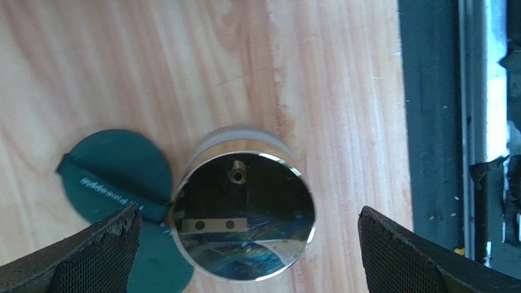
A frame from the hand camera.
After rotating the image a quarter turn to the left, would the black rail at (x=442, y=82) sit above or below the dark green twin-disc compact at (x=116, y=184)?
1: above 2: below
1
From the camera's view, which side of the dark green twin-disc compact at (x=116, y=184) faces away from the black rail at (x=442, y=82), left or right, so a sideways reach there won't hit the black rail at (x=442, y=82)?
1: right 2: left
2
